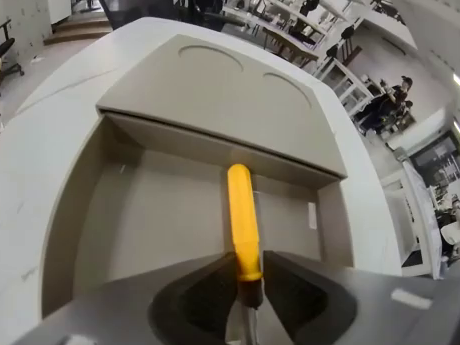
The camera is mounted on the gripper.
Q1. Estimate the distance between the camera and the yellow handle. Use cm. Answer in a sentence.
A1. Its depth is about 12.9cm.

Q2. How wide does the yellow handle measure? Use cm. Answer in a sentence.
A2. That'd be about 1.9cm.

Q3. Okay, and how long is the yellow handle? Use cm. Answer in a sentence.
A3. It comes to about 9.6cm.

